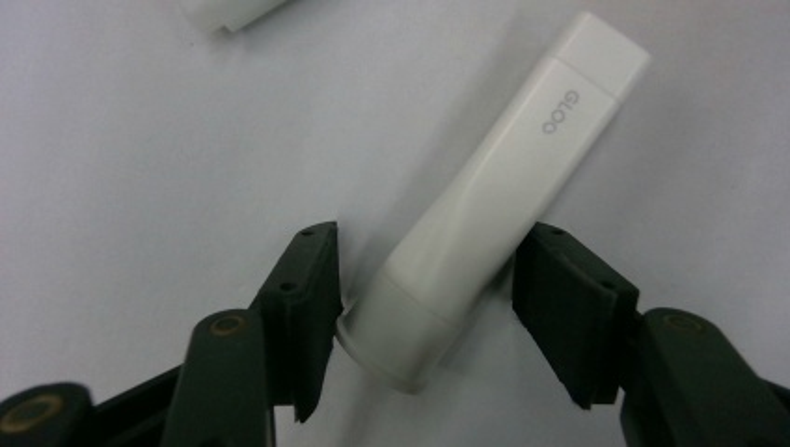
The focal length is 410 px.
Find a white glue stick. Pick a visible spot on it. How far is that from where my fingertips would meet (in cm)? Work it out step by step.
Where the fingertips would meet: pixel (429, 250), depth ≈ 11.4 cm
White glue stick: pixel (503, 196), depth ≈ 7.8 cm
Ahead = object depth − fingertip depth = 7.8 − 11.4 = -3.6 cm
Right of the fingertips ≈ 1.1 cm
Down from the fingertips ≈ -1.3 cm
Distance = √(ahead² + right² + down²) = √((-3.6)² + 1.1² + (-1.3)²) = 4.0 cm
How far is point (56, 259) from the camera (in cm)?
11.2
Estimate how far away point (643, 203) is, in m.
0.10
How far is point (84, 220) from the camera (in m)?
0.11
